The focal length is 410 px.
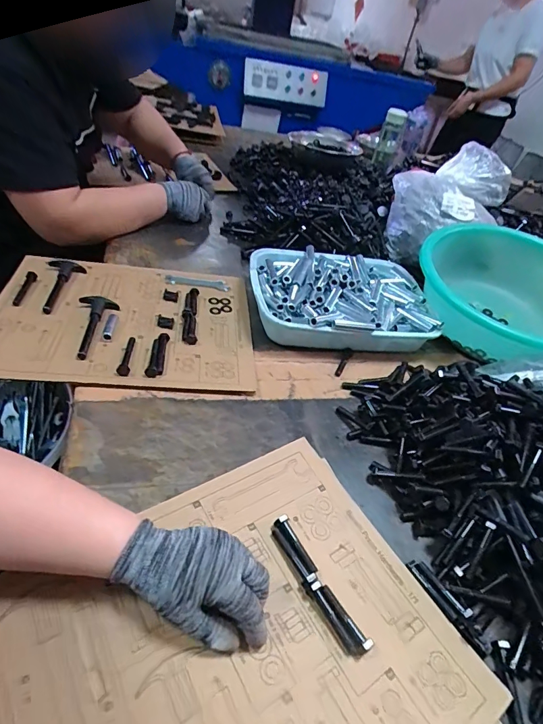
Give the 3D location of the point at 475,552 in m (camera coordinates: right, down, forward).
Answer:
(0.212, 0.198, 0.430)

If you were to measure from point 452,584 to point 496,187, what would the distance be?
910 mm

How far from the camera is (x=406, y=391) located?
58.1 centimetres

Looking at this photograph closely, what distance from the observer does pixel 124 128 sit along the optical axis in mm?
1225

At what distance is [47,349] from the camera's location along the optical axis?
0.578 meters

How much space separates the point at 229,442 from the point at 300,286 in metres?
0.314

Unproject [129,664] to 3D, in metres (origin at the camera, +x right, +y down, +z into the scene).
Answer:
(-0.110, 0.235, 0.321)

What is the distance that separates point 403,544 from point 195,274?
0.564m

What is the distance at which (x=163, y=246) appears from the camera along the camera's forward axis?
0.883 metres

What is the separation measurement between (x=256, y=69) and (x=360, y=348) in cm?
211.1

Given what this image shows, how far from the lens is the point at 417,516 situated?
1.553 ft

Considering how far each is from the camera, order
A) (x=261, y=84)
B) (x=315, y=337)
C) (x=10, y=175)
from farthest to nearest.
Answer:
(x=261, y=84) → (x=10, y=175) → (x=315, y=337)

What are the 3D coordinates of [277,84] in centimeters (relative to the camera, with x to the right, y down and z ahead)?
(3.5, -149.7, 222.9)

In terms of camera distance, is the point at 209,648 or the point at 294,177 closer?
the point at 209,648

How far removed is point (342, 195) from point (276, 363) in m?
0.578

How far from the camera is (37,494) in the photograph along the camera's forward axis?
1.072 feet

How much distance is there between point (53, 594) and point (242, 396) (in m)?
0.303

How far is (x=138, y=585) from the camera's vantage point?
0.329 m

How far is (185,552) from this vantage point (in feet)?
1.112

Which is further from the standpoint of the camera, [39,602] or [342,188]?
[342,188]

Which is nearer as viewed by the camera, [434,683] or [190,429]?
[434,683]

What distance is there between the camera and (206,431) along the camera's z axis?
0.518m

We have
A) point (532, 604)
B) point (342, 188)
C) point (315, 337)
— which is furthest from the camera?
point (342, 188)
